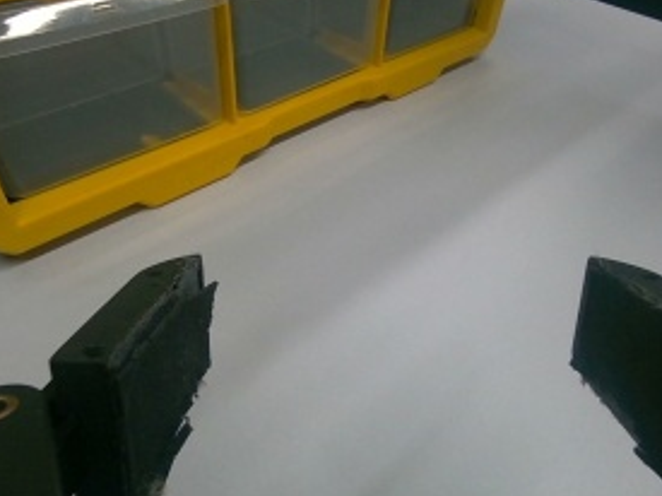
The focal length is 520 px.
[request] Is pixel x=13, y=61 nearer to the camera than pixel x=617, y=37, or the other way round?
[reply] Pixel x=13, y=61
[request] I want to know how far pixel x=273, y=85 is from pixel x=13, y=61. (Unit: centimeters)
[reply] 13.8 centimetres
[request] What is the distance between the camera and pixel x=6, y=246 in centimeters?
[reply] 23.5 centimetres
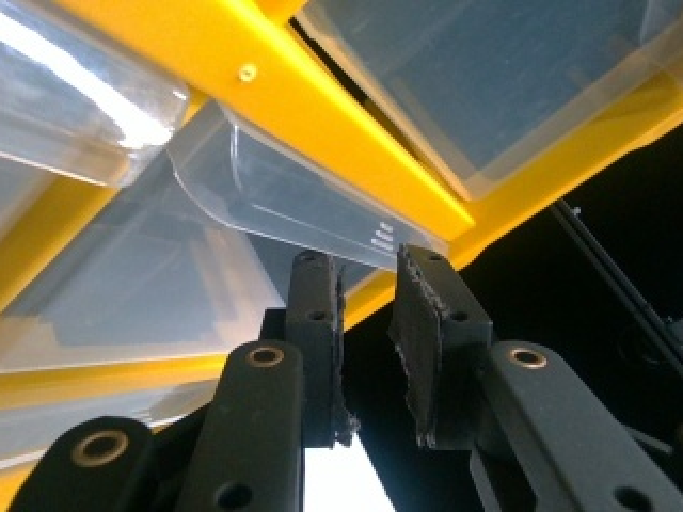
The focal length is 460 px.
[request] Is pixel x=122, y=378 nearer to the camera than pixel x=438, y=195, or the other way round?
[reply] Pixel x=438, y=195
[request] I want to know how far pixel x=423, y=321 is from pixel x=679, y=210. (Unit: centimeters)
[reply] 153.1 centimetres
[request] What is the distance between the camera and pixel x=423, y=321 in centimeters?
[reply] 8.6 centimetres
